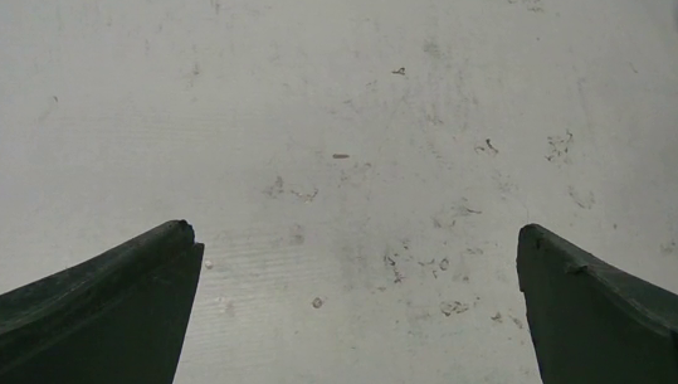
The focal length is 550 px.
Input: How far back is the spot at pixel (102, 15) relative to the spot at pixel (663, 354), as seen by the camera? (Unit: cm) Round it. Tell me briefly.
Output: Approximately 34 cm.
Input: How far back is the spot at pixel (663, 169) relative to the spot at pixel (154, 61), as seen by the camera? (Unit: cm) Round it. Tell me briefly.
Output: Approximately 6 cm.
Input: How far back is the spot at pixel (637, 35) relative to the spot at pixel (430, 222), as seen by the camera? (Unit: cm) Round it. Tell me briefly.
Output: Approximately 10 cm.
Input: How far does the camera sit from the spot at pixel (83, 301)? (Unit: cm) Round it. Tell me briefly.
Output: Its depth is about 10 cm.
